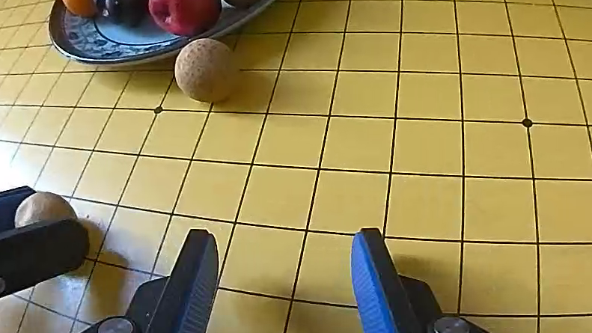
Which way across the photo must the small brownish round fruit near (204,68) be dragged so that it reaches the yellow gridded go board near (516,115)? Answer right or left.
right
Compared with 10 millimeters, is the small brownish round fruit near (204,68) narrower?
no
